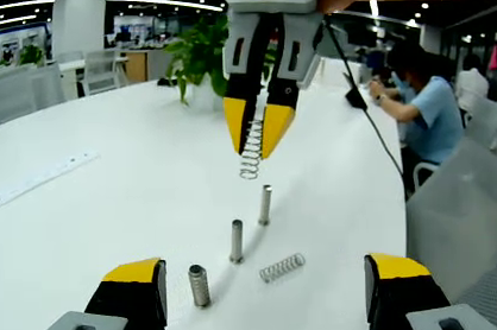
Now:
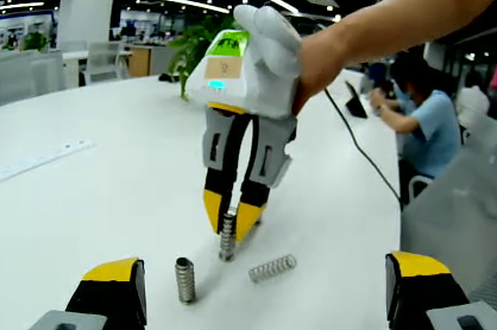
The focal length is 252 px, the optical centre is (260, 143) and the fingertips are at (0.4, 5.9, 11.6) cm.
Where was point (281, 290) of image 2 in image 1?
[290, 289]
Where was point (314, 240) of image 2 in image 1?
[321, 237]
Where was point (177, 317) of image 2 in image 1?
[193, 321]
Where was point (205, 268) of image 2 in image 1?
[217, 273]
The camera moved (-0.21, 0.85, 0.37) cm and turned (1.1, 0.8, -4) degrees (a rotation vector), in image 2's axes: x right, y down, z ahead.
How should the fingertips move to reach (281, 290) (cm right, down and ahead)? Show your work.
In image 1: (290, 289)
Lens distortion: too large to triangulate
Depth by eye ≈ 22.7 cm
Right of the camera ≈ 2.1 cm
Down from the camera ≈ 15.1 cm
Offset = (right, down, depth) - fingertips = (2.1, 15.1, 22.7) - (0.4, 5.9, 11.6) = (1.7, 9.2, 11.1) cm
Would the fingertips close on that exact spot? no
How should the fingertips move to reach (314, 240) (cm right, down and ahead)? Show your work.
In image 1: (321, 237)
Lens distortion: small
Corrected for the turn = (321, 237) rotated by (-1.1, -0.8, 4) degrees = (311, 246)
Disparity in y = 246 - 240 = 6 px, too small to triangulate
Depth by eye ≈ 30.6 cm
Right of the camera ≈ 7.0 cm
Down from the camera ≈ 12.6 cm
Offset = (right, down, depth) - fingertips = (7.0, 12.6, 30.6) - (0.4, 5.9, 11.6) = (6.6, 6.7, 19.0) cm
Would the fingertips close on that exact spot? no
